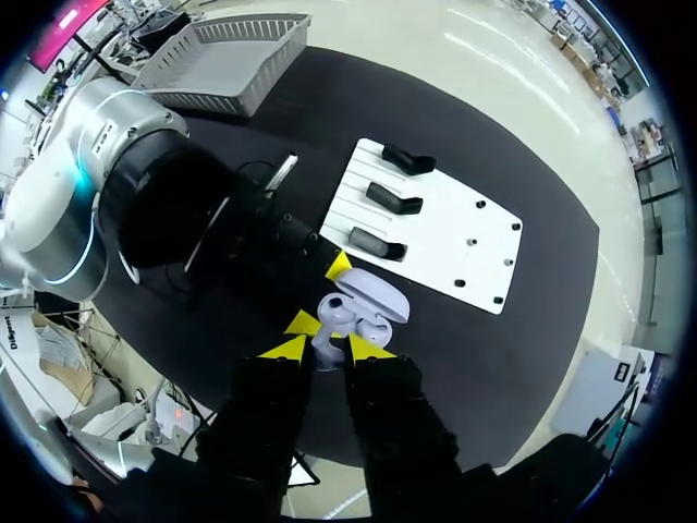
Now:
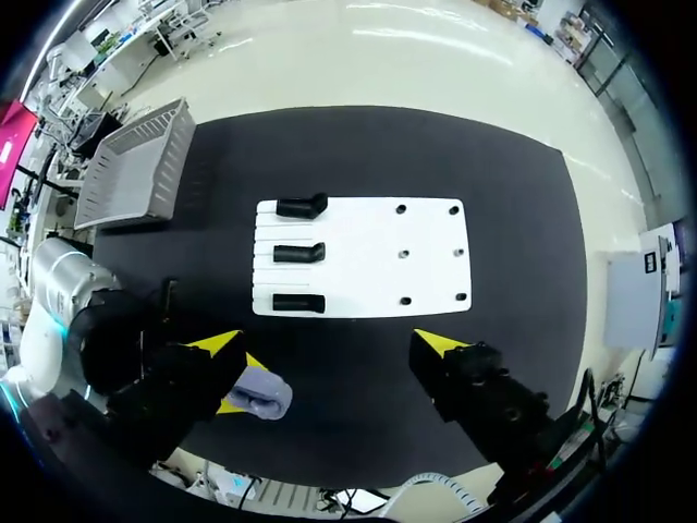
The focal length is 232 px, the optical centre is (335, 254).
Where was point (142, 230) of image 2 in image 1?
[209, 117]
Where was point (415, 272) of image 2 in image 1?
[474, 263]
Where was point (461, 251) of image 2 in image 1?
[511, 262]
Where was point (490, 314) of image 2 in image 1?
[510, 327]
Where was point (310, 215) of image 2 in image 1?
[410, 171]
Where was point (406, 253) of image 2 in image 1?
[474, 242]
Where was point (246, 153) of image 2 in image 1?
[357, 91]
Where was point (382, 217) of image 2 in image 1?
[465, 203]
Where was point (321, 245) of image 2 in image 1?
[418, 200]
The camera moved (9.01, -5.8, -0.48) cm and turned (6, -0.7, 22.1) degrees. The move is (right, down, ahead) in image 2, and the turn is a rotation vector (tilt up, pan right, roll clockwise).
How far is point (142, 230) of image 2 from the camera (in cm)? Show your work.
Match in image 1: (209, 117)
Lens distortion: too large to triangulate
Estimated depth ≈ 32.8 cm
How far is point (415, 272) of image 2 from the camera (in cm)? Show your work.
Match in image 1: (474, 263)
Lens distortion: too large to triangulate
Estimated depth ≈ 28.6 cm
